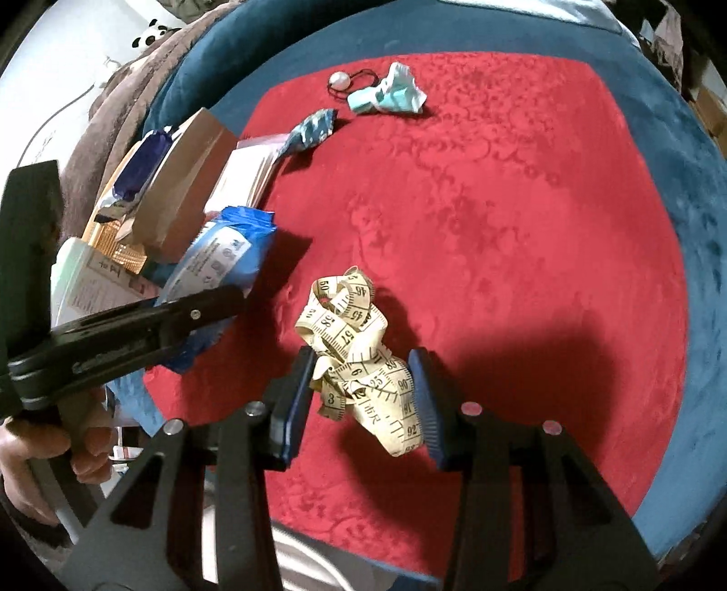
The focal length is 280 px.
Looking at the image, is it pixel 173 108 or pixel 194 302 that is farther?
pixel 173 108

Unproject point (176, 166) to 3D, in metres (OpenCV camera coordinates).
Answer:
(-0.198, -0.134, 0.235)

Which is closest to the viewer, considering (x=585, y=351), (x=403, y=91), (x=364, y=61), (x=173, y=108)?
(x=585, y=351)

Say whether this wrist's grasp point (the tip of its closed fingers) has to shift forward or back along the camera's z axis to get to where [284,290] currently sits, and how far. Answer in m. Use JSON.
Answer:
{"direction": "forward", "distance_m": 0.055}

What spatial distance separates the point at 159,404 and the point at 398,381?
26.3 cm

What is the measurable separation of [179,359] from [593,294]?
0.733ft

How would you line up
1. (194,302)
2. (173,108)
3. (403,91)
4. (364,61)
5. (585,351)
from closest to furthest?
1. (585,351)
2. (194,302)
3. (403,91)
4. (364,61)
5. (173,108)

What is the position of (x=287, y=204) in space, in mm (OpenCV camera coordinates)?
(-57, -68, 213)

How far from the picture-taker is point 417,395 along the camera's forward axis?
94 mm

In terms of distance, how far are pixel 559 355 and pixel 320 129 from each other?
0.789ft

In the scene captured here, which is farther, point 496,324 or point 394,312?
point 394,312

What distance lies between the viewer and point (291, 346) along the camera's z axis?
0.552 ft

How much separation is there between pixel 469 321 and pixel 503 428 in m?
0.07

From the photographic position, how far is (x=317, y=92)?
27.6 centimetres

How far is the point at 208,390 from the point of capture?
19.0cm

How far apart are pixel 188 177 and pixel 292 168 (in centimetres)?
13.4

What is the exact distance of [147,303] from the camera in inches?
5.97

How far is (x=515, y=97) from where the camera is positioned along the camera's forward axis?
0.530 ft

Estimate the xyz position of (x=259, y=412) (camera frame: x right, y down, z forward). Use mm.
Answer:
(-29, 36, 72)

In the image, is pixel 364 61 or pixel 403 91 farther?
pixel 364 61

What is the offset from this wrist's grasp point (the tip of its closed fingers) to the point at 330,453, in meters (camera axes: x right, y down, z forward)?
(-0.017, 0.056, 0.008)

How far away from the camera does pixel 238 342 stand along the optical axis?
0.19 m

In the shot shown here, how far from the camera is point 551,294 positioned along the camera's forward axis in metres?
0.11

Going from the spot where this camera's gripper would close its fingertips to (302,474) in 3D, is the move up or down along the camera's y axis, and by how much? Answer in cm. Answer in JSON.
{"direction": "down", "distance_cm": 7.5}

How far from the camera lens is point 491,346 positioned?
12.0 cm

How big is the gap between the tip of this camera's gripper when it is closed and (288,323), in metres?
0.07

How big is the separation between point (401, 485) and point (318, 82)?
414 mm
